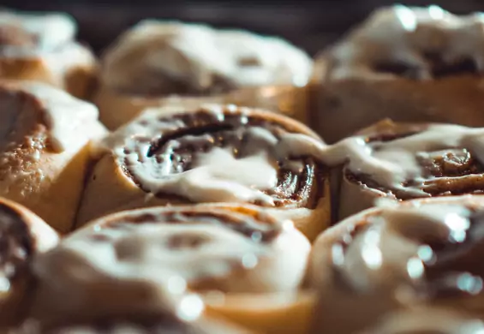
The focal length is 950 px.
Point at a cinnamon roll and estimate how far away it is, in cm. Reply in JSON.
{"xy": [212, 164], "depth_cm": 30.0}
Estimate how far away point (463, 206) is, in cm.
26.9
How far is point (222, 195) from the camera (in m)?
0.282
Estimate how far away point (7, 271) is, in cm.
25.5
